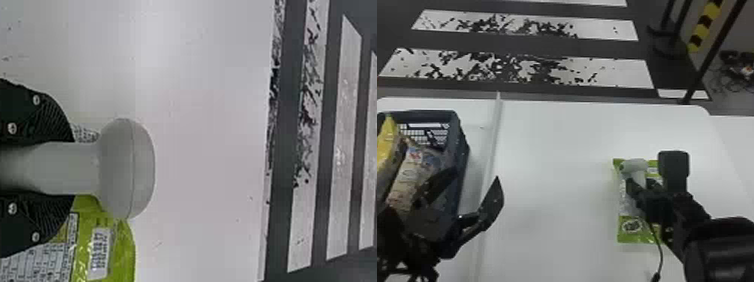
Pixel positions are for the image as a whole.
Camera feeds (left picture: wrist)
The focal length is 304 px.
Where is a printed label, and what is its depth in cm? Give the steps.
Pixel: (99, 253)
Endpoints: (97, 277), (102, 227)
Span in pixels = sqrt((102 - 97)**2 + (277 - 227)**2) = 50 px
Actual span ~ 3.9 cm
Depth = focal length * actual span / span in pixels = 304 * 3.9 / 50 = 23.7 cm
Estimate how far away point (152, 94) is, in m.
0.334
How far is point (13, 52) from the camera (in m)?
0.240
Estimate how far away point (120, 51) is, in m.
0.304
